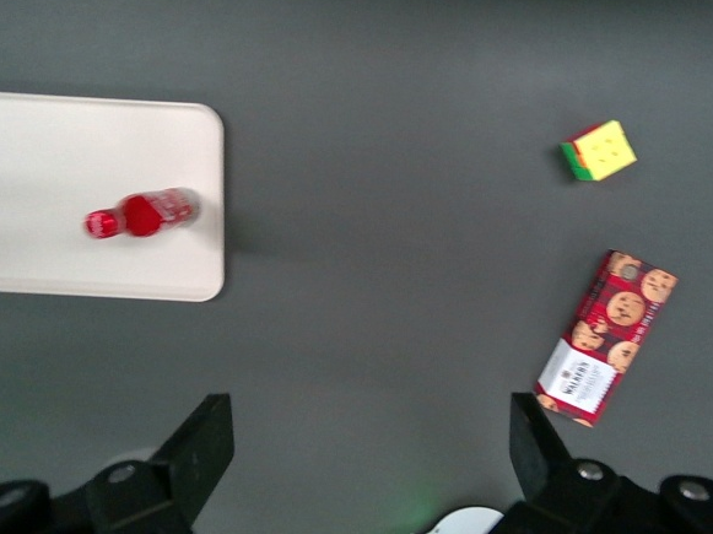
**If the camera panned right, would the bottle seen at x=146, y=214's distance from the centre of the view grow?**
yes

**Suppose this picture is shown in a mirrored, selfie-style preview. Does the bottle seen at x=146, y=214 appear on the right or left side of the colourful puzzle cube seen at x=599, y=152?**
right

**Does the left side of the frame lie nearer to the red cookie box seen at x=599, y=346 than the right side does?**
no

